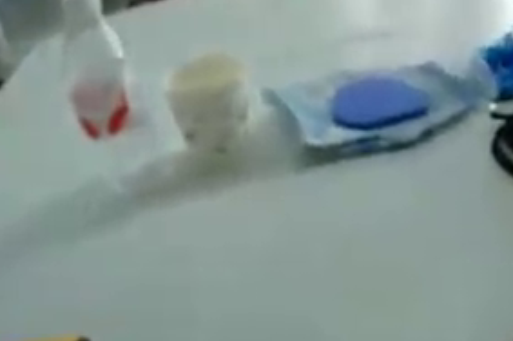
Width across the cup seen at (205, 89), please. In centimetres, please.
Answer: 6.2 centimetres
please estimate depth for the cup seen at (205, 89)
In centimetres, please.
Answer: 28.2 centimetres
